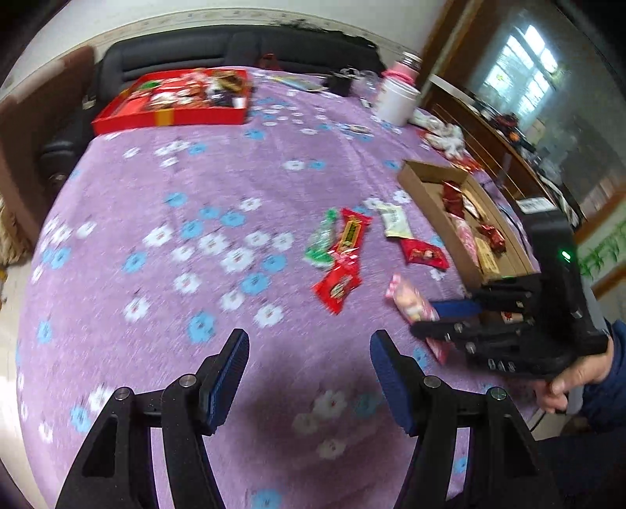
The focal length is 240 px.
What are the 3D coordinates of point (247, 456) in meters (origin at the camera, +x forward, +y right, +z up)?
(0.124, -0.043, -0.128)

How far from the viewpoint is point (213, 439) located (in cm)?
12.4

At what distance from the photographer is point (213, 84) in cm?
33.6

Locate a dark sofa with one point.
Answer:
(235,47)

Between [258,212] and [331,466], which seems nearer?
[331,466]

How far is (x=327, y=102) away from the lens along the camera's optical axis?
1.382ft

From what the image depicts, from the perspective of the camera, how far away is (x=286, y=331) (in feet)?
0.60

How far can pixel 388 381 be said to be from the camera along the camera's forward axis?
78 millimetres

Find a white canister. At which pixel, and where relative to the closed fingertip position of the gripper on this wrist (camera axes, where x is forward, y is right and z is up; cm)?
(395, 102), offset (27.7, 18.9, 40.1)

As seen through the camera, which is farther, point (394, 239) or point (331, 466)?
point (394, 239)

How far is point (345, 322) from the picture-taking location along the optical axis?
19.8 cm

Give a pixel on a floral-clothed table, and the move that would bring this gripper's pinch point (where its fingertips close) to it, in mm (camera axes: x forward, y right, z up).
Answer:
(196, 235), offset (71, -104, 66)

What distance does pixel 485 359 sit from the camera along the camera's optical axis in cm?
11.9

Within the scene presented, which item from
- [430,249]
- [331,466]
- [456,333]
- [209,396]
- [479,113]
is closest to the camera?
[209,396]

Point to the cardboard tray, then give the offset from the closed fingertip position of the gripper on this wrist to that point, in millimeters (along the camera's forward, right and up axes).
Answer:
(430, 204), offset (145, 158, 120)

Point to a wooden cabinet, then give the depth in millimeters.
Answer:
(501, 157), 752 millimeters

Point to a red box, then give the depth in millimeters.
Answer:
(172, 114), 258 millimeters

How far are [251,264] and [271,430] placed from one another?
134 millimetres

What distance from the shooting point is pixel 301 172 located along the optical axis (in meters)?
0.28

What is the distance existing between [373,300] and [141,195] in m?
0.26

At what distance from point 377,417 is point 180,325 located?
16.9 cm

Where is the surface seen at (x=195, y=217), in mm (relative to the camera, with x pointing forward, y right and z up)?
(211, -110, 50)

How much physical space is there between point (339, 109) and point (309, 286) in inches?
16.21
